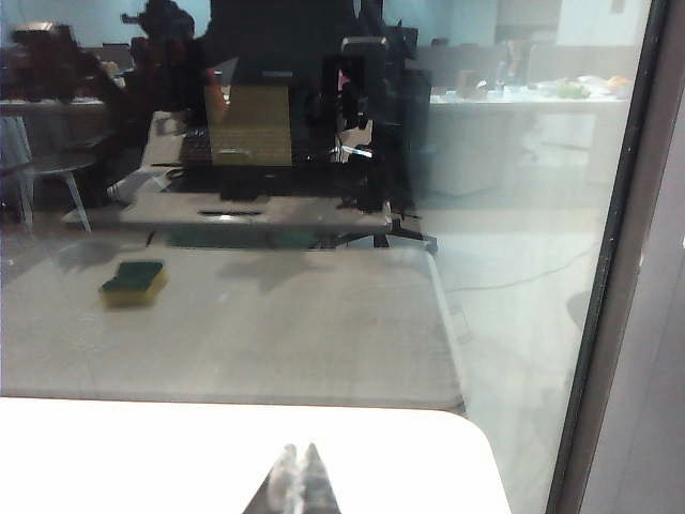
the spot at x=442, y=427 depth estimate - 513 mm
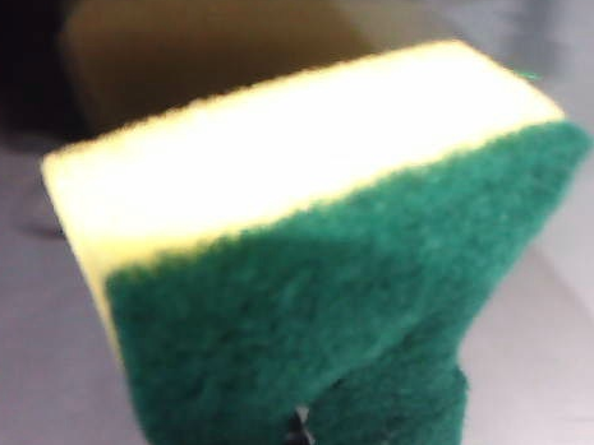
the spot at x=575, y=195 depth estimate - 817 mm
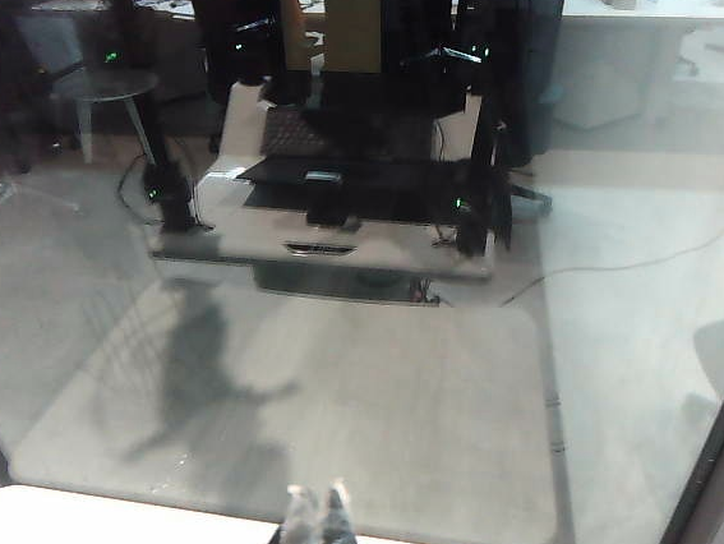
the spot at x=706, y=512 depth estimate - 556 mm
